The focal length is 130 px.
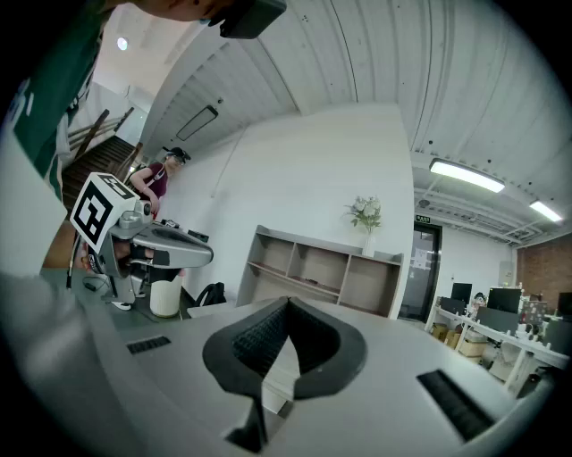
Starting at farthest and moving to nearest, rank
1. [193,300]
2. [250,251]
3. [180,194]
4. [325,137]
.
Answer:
[180,194] → [193,300] → [325,137] → [250,251]

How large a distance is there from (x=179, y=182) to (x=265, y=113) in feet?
8.531

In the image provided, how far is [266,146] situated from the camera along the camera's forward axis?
4.941ft

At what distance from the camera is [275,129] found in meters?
1.563

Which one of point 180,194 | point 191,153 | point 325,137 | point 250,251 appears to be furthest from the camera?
point 191,153

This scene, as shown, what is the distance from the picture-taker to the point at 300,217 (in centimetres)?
103.3

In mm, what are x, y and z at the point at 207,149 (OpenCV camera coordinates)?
(-1740, -1730, 2451)

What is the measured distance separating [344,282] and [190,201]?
2.497 meters

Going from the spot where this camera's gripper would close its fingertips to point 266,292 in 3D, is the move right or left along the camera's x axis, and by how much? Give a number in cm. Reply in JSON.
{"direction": "left", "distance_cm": 14.9}

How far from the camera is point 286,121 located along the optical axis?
153.0cm

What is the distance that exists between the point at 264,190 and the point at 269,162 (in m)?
0.361

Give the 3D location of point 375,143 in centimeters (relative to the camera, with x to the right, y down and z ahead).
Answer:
(76.8, -74.2, 93.2)

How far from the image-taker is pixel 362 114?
1080mm

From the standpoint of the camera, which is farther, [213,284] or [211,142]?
[211,142]

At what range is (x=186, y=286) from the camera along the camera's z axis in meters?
1.440

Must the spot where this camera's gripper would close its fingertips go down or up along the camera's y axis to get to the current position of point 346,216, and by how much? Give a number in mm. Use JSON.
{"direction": "up", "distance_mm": 135}

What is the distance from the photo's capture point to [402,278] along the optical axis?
627 mm

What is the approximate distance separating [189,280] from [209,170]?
68.79 inches

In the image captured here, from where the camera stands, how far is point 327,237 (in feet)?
2.952

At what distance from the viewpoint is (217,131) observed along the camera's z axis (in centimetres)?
219.5

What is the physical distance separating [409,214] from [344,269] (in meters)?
0.568

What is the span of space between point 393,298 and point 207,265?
1649 millimetres

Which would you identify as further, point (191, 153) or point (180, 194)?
point (191, 153)

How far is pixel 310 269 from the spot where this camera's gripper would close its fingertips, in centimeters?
81.6

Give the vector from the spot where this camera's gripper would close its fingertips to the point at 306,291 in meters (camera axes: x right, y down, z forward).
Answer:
(0.132, 0.368, 0.738)

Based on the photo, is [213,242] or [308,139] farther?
[213,242]

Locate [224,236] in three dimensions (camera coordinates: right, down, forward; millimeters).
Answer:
(-666, 82, 1356)
